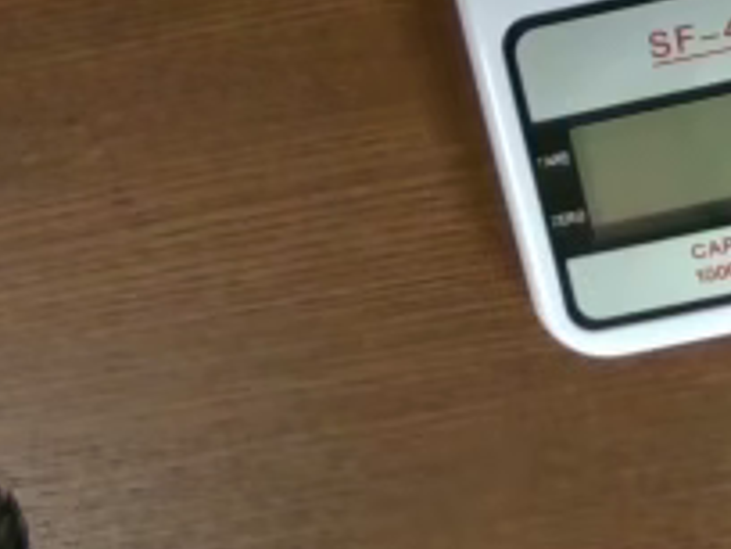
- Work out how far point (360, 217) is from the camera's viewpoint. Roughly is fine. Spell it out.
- Twenty-two centimetres
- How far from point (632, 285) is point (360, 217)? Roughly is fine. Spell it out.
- Five centimetres
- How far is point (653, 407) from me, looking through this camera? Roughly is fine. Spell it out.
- Twenty-two centimetres
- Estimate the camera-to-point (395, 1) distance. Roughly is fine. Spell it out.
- Twenty-one centimetres
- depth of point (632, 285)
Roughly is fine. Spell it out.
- Twenty centimetres
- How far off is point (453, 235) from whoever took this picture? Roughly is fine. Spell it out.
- Twenty-two centimetres
